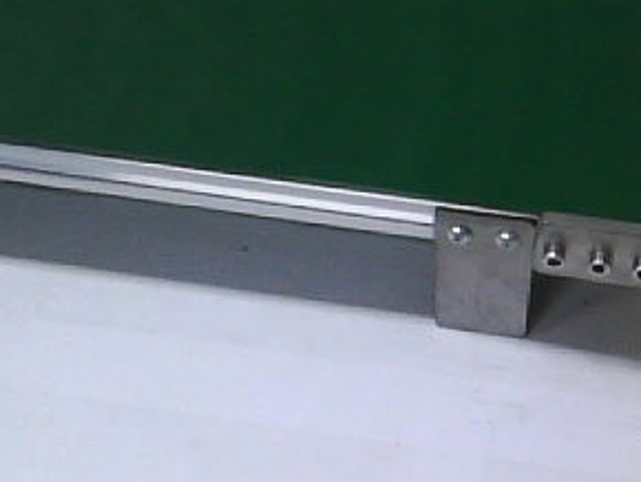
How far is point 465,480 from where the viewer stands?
0.362m

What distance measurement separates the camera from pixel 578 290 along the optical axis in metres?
0.403

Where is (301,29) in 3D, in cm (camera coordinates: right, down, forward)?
(-0.6, -7.5, 39.6)

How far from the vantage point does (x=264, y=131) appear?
369mm

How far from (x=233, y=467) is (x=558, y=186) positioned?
0.145 meters

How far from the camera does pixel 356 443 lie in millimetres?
374

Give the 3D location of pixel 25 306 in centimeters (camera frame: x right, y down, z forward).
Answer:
(-11.1, 2.5, 42.3)

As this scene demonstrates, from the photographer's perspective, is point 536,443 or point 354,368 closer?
point 536,443

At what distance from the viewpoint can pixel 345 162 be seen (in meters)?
0.358

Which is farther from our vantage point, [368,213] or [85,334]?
[85,334]

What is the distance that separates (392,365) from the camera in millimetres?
391

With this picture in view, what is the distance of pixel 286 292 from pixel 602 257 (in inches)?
5.05

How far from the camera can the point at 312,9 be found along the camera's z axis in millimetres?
402

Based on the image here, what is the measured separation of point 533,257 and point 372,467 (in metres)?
0.091

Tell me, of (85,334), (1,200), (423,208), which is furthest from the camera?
(1,200)

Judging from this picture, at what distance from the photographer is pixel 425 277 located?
1.351 feet

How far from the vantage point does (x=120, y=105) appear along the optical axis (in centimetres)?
38.2

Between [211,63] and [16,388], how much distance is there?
136 millimetres

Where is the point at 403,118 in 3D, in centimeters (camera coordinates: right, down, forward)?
(2.8, -4.1, 36.7)

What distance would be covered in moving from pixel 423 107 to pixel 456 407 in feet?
0.345

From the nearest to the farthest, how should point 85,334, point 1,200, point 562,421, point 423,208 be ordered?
point 423,208, point 562,421, point 85,334, point 1,200

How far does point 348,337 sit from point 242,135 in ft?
0.280

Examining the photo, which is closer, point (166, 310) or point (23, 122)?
point (23, 122)
